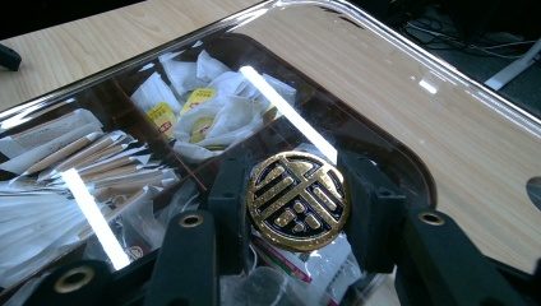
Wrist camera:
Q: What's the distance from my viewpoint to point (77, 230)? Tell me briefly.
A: Seen from the camera, point (77, 230) lies at a depth of 0.163m.
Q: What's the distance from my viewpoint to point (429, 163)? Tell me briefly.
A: Seen from the camera, point (429, 163) lies at a depth of 0.271m.
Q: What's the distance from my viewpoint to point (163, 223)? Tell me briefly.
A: Seen from the camera, point (163, 223) lies at a depth of 0.167m.
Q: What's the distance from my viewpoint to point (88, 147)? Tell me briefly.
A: Seen from the camera, point (88, 147) lies at a depth of 0.218m.
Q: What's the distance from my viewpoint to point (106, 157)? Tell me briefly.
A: Seen from the camera, point (106, 157) lies at a depth of 0.215m.
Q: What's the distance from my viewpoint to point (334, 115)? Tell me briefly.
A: Seen from the camera, point (334, 115) lies at a depth of 0.235m.
